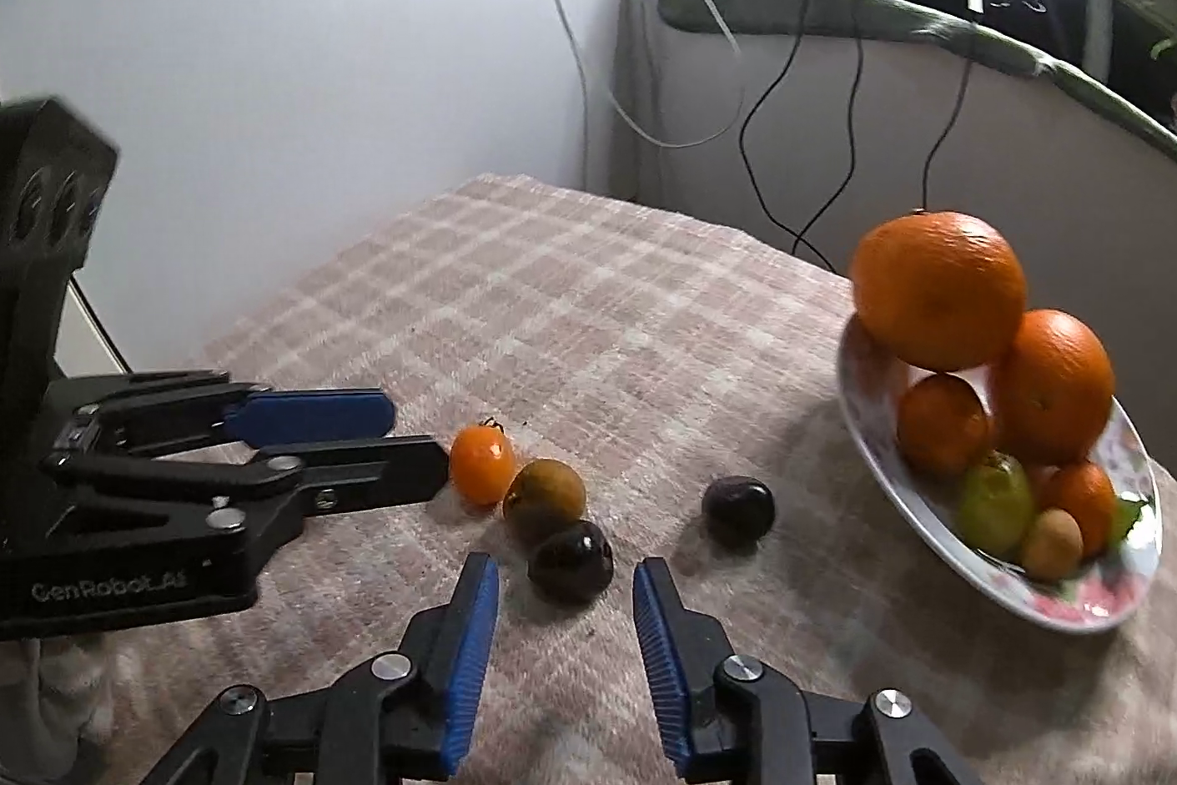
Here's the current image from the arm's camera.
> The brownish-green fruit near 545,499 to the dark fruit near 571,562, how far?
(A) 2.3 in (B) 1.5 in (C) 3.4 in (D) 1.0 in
D
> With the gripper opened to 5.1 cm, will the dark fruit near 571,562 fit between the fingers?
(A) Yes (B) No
A
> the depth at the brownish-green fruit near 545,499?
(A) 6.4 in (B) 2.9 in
A
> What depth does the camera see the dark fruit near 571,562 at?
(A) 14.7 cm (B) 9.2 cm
A
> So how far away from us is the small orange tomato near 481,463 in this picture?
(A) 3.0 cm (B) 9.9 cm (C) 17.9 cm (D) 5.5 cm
C
